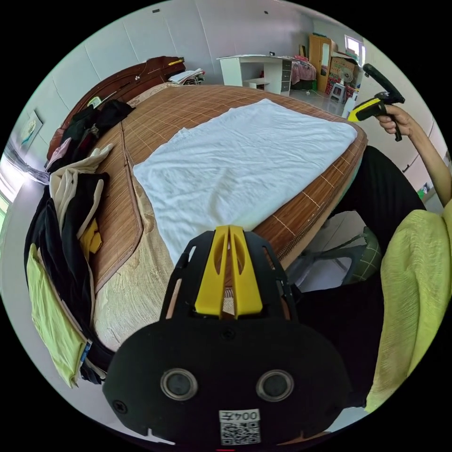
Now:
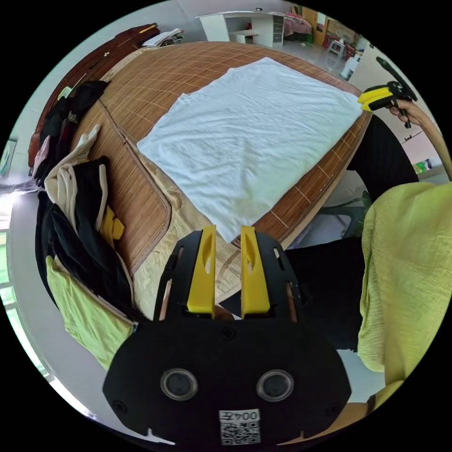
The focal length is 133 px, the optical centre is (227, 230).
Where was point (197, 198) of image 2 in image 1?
[162, 223]
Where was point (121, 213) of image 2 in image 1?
[103, 229]
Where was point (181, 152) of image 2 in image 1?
[165, 178]
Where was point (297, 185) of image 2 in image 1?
[277, 215]
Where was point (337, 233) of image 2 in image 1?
[338, 279]
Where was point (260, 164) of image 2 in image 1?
[234, 191]
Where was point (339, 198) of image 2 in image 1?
[338, 241]
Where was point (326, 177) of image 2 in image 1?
[315, 206]
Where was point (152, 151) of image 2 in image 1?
[142, 175]
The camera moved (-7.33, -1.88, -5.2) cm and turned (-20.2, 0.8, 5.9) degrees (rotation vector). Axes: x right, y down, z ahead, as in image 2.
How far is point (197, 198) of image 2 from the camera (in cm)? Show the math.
Same point in image 1: (162, 223)
Lens distortion: too large to triangulate
Depth by eye ≈ 28.6 cm
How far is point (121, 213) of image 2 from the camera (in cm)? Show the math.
Same point in image 1: (103, 229)
Lens distortion: too large to triangulate
Depth by eye ≈ 37.1 cm
